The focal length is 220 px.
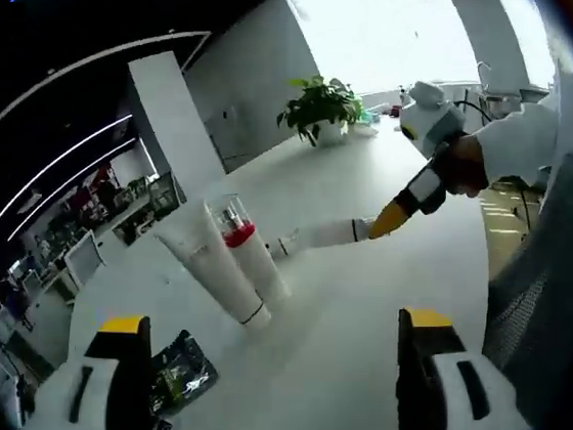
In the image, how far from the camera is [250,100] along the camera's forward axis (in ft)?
9.545

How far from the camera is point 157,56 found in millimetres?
2069

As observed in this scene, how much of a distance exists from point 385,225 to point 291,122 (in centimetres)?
89.6

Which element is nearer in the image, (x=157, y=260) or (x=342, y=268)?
(x=342, y=268)

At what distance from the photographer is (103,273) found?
66.9cm

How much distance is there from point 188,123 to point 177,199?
1374 mm

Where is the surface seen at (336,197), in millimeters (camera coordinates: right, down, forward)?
(118, -42, 503)

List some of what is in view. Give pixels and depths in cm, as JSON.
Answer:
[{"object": "white table", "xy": [353, 307], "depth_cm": 24.1}, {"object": "slim white bottle", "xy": [320, 234], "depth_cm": 26.8}, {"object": "potted plant", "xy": [321, 106], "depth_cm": 85.5}, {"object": "dark green sachet", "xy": [180, 370], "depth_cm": 22.0}, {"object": "white tube", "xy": [212, 264], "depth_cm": 20.7}]

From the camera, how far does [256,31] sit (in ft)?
7.010

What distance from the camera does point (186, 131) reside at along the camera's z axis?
262.0 cm

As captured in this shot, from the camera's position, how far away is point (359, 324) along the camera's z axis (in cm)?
21.8

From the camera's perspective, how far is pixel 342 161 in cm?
71.0

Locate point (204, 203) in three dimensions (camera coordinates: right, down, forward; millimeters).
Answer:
(-82, -12, 205)

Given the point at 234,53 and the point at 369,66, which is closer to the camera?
the point at 369,66

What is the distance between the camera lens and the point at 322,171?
68.8 cm

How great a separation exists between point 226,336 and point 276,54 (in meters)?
2.997

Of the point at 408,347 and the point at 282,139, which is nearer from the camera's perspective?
the point at 408,347

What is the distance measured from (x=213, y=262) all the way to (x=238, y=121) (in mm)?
3526
